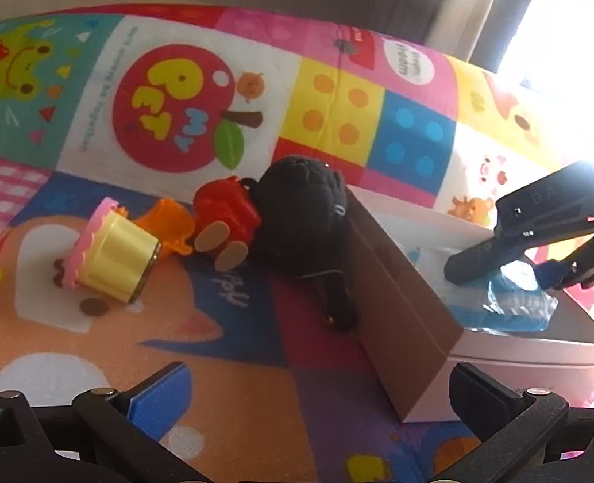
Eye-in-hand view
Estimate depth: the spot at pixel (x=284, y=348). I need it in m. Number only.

0.248

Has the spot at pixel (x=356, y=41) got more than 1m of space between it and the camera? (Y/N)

N

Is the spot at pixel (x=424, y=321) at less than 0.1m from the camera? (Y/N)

N

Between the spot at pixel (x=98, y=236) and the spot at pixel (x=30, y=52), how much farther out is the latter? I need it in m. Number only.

0.132

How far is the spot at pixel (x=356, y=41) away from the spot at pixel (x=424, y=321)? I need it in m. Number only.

0.370

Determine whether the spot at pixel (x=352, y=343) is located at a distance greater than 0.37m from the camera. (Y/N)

N

